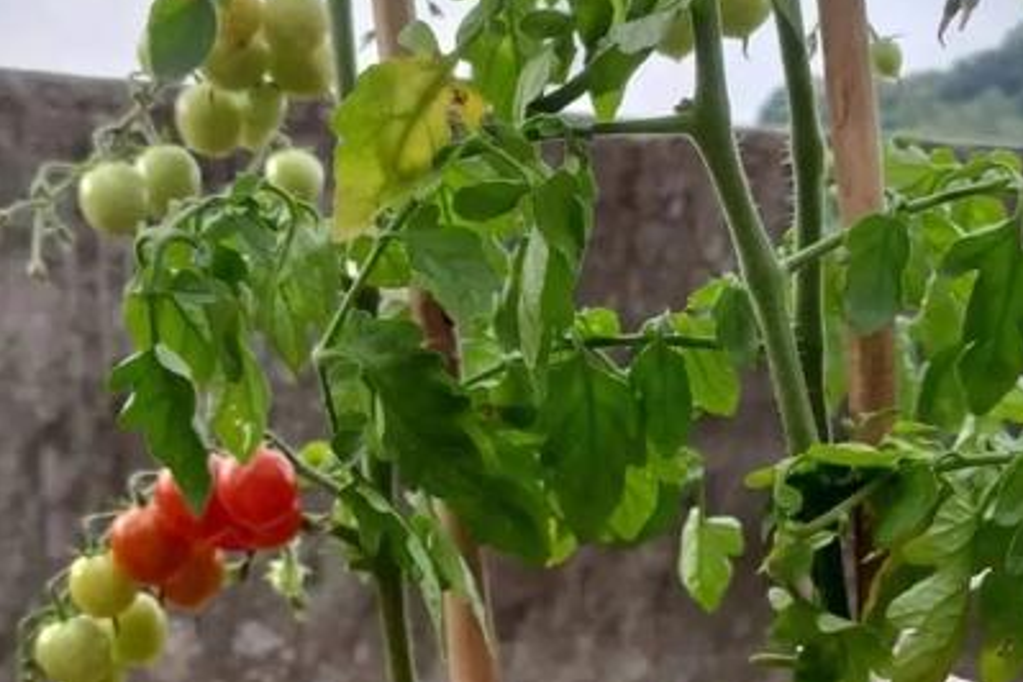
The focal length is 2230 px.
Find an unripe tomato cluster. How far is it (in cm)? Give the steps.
Pixel: (157, 575)
Endpoints: (47, 680), (283, 455)
Apparent span = √((283 - 47)² + (680 - 455)²) = 326 px
True span ≈ 10.8 cm
Distance = focal length × true span / apparent span = 2230 × 10.8 / 326 = 73.9 cm
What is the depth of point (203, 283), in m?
0.56
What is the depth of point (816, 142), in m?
0.60
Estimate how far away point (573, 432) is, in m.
0.59
